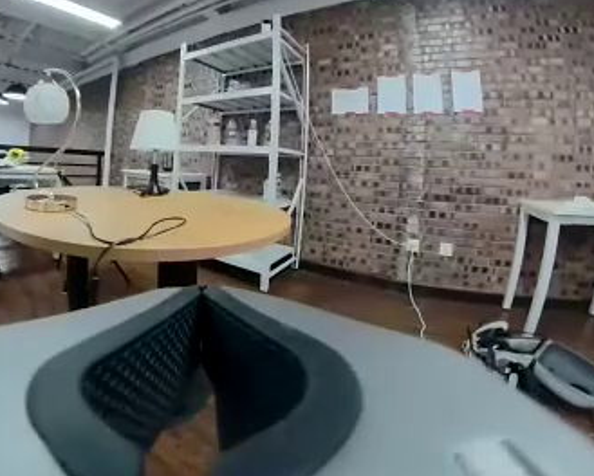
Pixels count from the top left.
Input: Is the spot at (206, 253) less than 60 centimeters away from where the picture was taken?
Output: yes
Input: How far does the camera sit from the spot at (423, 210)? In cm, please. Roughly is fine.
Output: 186 centimeters.
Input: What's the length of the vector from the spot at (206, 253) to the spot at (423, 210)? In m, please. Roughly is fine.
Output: They're about 1.73 meters apart.
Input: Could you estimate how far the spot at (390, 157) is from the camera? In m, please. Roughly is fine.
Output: 1.86 meters or so.
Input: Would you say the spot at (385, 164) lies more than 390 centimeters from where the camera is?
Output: no
